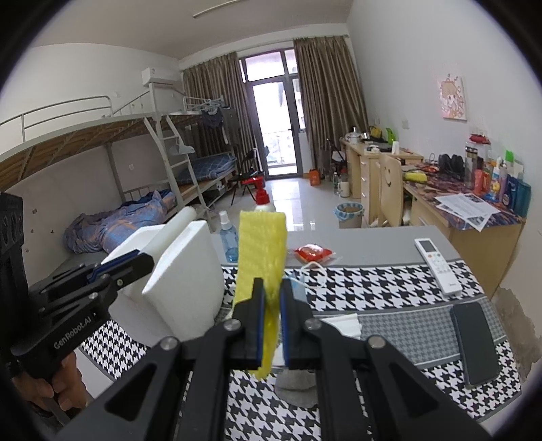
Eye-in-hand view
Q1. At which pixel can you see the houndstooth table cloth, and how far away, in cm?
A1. [373, 282], 36.7 cm

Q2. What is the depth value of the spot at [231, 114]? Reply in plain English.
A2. 327.6 cm from the camera.

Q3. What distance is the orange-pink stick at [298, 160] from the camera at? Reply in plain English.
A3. I can't tell, because I don't see any orange-pink stick.

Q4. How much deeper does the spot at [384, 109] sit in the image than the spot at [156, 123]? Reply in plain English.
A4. The spot at [384, 109] is 41.0 cm farther back.

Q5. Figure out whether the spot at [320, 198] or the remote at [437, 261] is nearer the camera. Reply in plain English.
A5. The remote at [437, 261] is in front.

